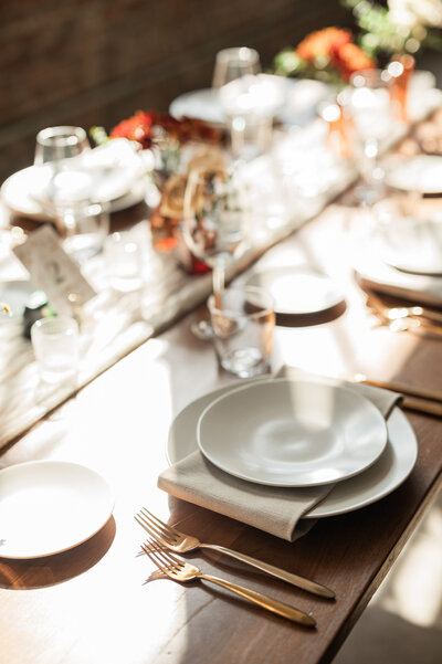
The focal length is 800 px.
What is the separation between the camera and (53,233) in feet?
4.33

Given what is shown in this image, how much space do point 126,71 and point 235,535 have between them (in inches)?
123

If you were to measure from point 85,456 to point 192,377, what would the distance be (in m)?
0.22

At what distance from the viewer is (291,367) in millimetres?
1103

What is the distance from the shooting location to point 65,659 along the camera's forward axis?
721mm

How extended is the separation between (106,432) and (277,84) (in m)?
1.66

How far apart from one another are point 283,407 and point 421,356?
27 centimetres

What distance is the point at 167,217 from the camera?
1.56 meters

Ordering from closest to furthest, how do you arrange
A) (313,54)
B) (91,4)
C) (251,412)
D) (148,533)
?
(148,533)
(251,412)
(313,54)
(91,4)

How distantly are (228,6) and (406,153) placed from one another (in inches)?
98.9

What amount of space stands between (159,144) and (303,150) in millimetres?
566

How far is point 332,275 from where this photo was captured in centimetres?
145

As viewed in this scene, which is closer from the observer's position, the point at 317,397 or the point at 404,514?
the point at 404,514

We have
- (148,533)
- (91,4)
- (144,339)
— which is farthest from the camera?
(91,4)

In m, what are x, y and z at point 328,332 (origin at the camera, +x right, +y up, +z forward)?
(0.17, 0.00, 1.26)

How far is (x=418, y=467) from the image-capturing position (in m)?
0.94

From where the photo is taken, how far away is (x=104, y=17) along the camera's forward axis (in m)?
3.41

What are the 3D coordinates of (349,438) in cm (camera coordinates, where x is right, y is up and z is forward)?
(15, -13, 95)

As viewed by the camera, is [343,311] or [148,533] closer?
[148,533]

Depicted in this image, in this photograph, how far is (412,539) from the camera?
86.4 inches

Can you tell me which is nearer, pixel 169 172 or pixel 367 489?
pixel 367 489

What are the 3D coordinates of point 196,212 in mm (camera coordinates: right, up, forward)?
(-42, 204, 1371)

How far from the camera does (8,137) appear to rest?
3068 mm
